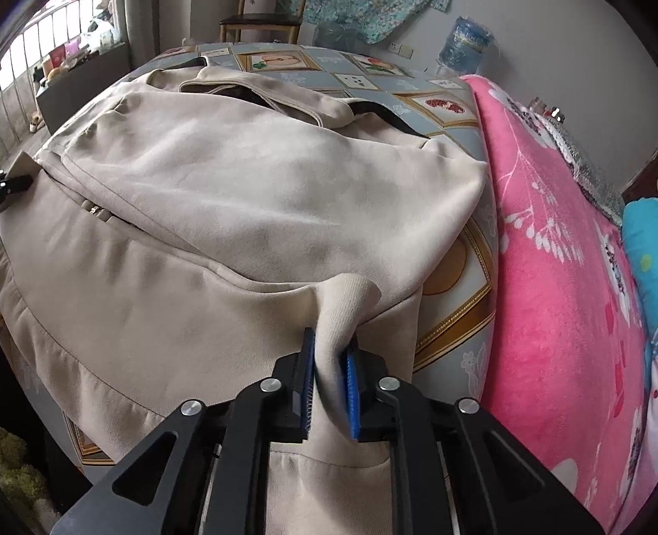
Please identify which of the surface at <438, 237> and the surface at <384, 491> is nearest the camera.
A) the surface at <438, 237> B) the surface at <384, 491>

B

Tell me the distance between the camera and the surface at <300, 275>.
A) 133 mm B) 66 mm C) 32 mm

A

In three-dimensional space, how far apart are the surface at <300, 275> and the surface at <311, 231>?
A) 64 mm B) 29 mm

B

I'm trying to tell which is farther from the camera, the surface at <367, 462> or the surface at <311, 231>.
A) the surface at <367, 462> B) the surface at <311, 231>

B

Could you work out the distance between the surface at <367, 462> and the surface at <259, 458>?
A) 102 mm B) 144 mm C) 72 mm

C

